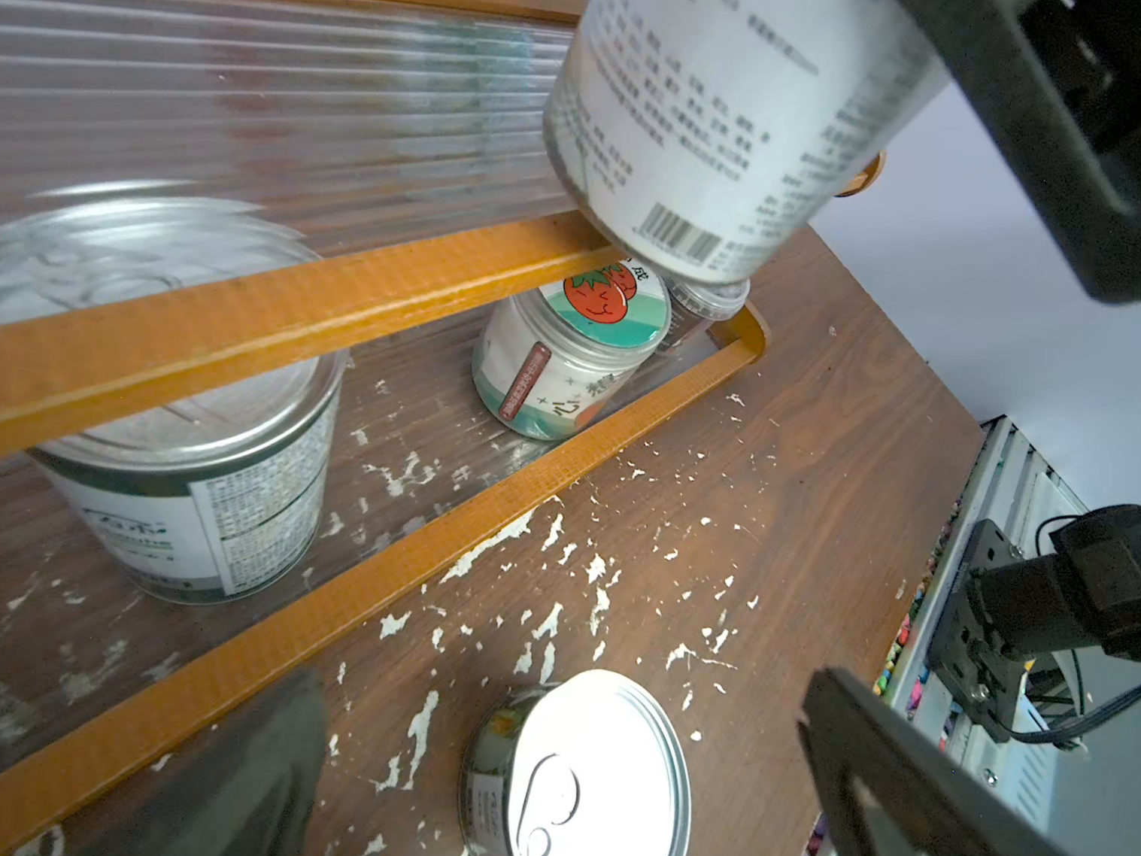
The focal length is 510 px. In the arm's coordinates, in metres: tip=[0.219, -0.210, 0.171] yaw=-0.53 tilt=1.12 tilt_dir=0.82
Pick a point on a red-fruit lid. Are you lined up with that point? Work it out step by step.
Red-fruit lid: pixel (602, 301)
Going straight down, the gripper lands at: (403, 744)
Gap right in the picture: about 0.045 m
Gap up in the picture: about 0.163 m
Picture right, in the arm's axes = (cos(yaw), sin(yaw)) = (cos(-0.53), sin(-0.53)) = (0.863, -0.506)
Picture up, in the arm's axes = (-sin(yaw), cos(yaw)) = (0.506, 0.863)
Move = gap right * picture right + gap up * picture up = 0.045 * (0.863, -0.506) + 0.163 * (0.506, 0.863) = (0.121, 0.118) m
Target = tip + move = (0.219, -0.210) + (0.121, 0.118) = (0.340, -0.092) m
Distance to move = sqrt(0.121^2 + 0.118^2) = 0.169 m
Lined up (within 0.02 m)? 0.169 >= 0.02, so no
